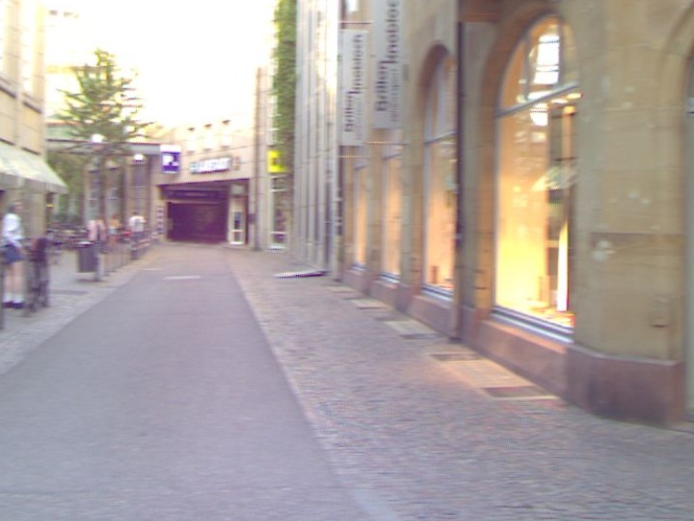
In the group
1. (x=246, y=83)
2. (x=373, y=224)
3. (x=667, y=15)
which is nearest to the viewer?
(x=667, y=15)

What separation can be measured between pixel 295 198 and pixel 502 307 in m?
24.9

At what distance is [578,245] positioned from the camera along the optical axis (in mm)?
8388

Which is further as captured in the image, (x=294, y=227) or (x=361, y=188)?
(x=294, y=227)

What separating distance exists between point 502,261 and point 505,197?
2.26 ft

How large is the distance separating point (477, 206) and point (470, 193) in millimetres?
164

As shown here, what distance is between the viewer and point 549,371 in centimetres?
895

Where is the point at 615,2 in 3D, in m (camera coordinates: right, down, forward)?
(1.96, -1.84, 7.86)

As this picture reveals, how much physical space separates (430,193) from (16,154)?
21151mm

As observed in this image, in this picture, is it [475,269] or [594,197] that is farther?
[475,269]

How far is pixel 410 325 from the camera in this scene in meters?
13.3

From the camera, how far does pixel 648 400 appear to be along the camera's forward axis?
7799mm

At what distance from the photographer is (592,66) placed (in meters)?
8.08

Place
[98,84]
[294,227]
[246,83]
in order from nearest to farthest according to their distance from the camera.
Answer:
[294,227] < [98,84] < [246,83]

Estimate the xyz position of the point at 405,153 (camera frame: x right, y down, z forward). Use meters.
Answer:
(0.84, -1.57, 15.76)

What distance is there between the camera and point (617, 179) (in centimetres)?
789

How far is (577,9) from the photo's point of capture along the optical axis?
27.5 feet

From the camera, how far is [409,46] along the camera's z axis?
15.4 metres

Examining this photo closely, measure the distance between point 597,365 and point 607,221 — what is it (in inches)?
40.6

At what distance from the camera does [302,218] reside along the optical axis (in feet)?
108

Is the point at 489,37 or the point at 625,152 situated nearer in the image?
the point at 625,152

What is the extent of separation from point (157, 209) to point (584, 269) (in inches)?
2094

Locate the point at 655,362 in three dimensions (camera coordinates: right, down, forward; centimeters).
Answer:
(216, 68, 775)
